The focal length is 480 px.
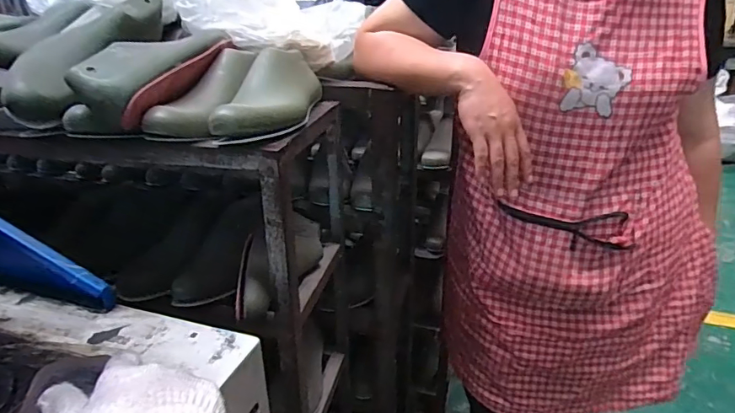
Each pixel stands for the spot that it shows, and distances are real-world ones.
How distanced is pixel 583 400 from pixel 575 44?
24.79 inches

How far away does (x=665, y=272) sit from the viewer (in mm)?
802

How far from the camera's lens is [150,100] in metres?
0.57

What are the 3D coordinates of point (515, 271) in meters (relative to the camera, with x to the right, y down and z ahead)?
(0.239, 0.105, 0.780)

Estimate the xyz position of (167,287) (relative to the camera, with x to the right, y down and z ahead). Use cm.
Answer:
(-29.4, 11.9, 70.9)

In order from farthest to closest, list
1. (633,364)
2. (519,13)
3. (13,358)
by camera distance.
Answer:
(633,364) → (519,13) → (13,358)

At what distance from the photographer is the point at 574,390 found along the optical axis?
87.2 cm

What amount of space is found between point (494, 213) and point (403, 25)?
13.20 inches

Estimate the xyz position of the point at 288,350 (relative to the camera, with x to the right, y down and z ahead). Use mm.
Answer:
(-110, 201, 677)

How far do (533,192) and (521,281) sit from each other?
0.476 feet

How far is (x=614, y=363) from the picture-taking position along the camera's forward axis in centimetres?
85.8

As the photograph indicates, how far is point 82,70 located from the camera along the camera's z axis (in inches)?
21.25

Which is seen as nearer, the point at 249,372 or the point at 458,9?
the point at 249,372

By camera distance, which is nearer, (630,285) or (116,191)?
(630,285)

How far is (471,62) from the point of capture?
0.67 metres

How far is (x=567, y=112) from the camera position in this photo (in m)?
0.69

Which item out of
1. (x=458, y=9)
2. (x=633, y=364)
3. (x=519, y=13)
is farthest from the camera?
(x=633, y=364)

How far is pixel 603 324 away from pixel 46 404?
0.78 m

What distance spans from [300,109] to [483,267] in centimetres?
41.5

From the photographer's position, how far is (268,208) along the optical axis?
0.58m

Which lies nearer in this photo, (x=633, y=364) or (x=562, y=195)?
(x=562, y=195)

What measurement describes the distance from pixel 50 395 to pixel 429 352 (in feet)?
3.68

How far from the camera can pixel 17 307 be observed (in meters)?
0.62
